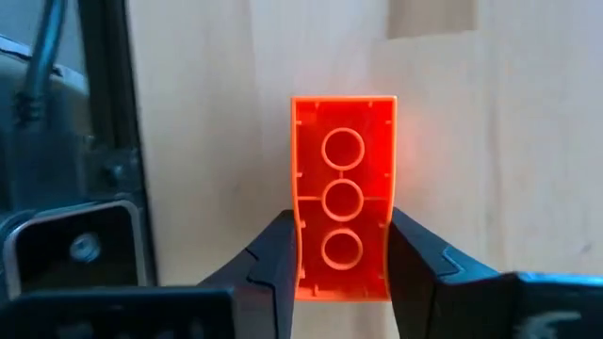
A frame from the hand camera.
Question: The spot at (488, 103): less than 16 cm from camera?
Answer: Yes

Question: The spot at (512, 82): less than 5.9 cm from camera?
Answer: No

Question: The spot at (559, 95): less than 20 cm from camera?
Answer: Yes

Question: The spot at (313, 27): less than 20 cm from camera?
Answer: Yes

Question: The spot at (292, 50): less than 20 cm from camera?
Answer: Yes

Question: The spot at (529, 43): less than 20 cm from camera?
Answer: Yes

